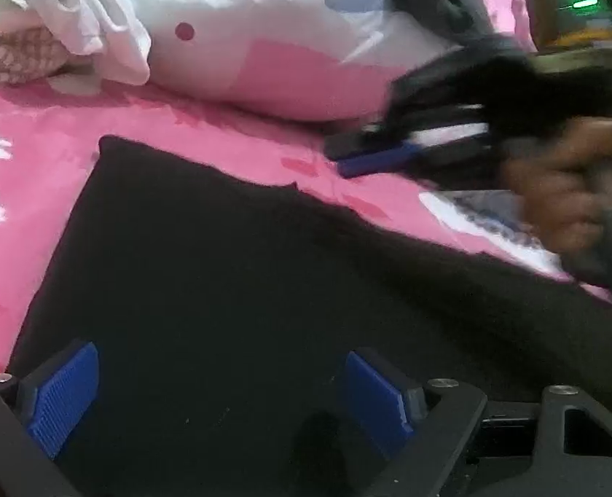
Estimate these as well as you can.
1. Say the depth of the pink-and-white pillow at pixel <278, 47>.
about 532 millimeters
2. Compute the depth of pixel <464, 145> in camera coordinates.
about 310 millimeters
3. What is the distance between the pink-and-white pillow at pixel <278, 47> and pixel <606, 122>, measured point to point?
about 365 millimeters
